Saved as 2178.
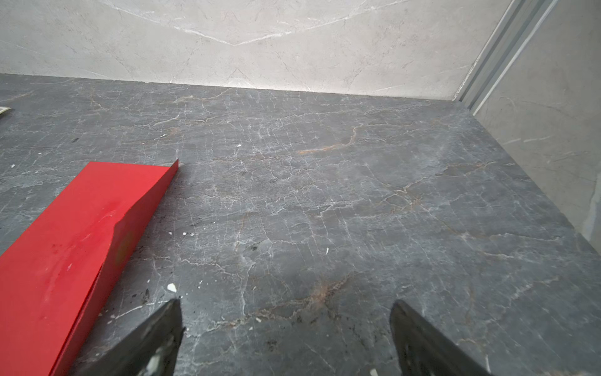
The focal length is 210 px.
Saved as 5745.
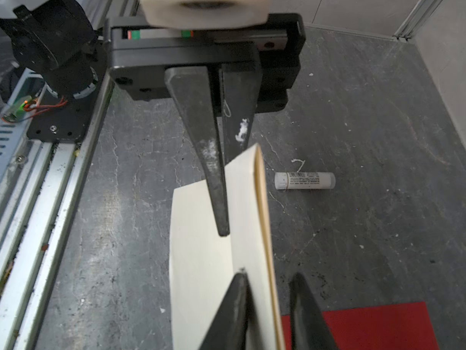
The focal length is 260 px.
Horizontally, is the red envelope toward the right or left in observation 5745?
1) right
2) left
1
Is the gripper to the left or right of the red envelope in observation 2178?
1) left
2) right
2
